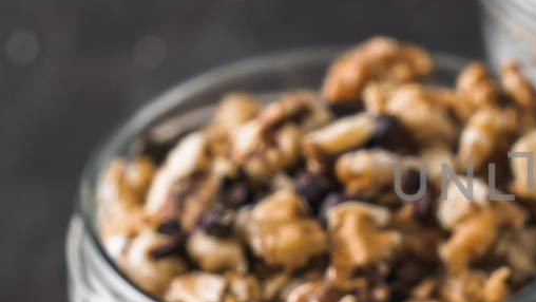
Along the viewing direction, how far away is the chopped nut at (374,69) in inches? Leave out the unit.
20.3
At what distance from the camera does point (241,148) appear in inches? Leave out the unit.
19.4
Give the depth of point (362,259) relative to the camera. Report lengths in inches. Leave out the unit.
18.8
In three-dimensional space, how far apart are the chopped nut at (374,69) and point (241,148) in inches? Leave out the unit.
1.2
